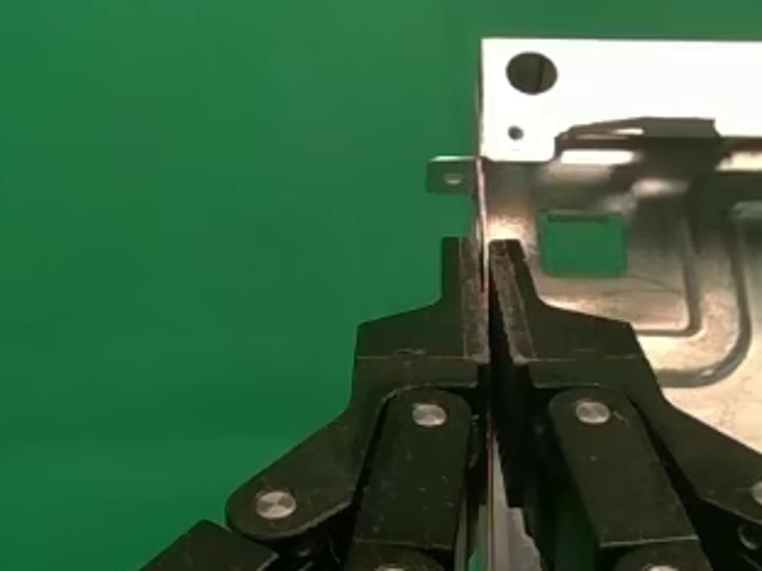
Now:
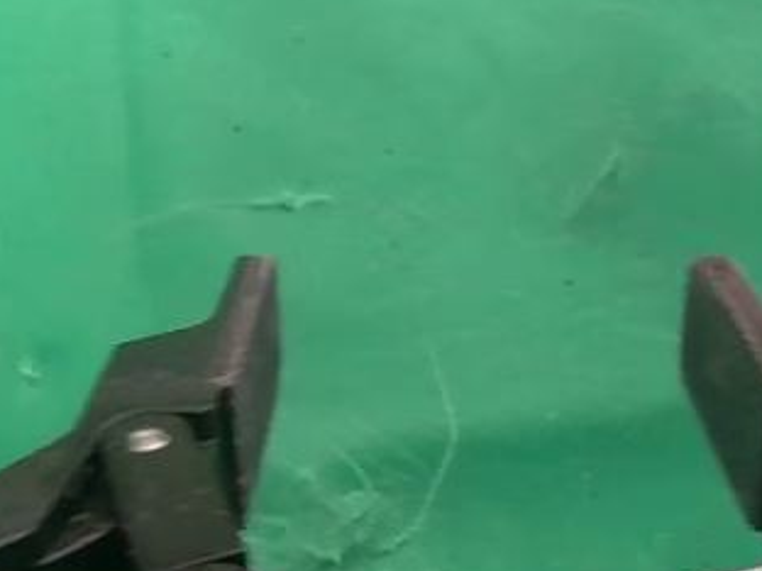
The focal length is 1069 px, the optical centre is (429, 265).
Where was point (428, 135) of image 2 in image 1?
hidden
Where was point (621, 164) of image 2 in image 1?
out of view
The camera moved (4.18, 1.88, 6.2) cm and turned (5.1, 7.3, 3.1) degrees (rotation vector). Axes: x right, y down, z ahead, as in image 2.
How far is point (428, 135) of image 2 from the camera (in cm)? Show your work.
In image 1: hidden, so can't triangulate
Depth by eye ~ 28.5 cm
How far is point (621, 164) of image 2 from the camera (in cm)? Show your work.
In image 1: out of view, so can't triangulate
Depth by eye ~ 28.4 cm
